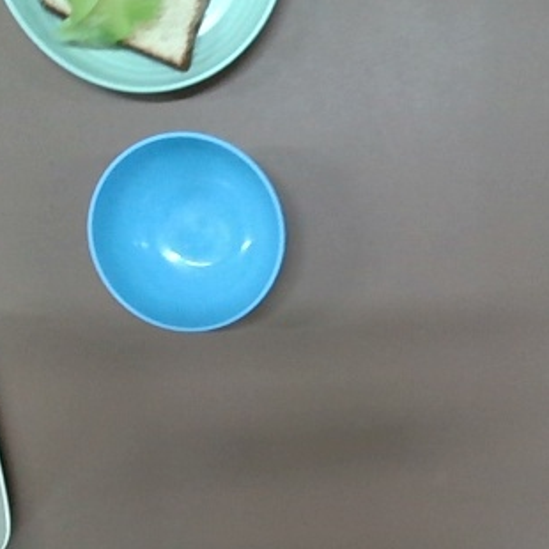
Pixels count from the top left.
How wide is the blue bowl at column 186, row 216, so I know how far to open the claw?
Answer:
0.134 m
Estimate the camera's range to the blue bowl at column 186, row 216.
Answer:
0.508 m
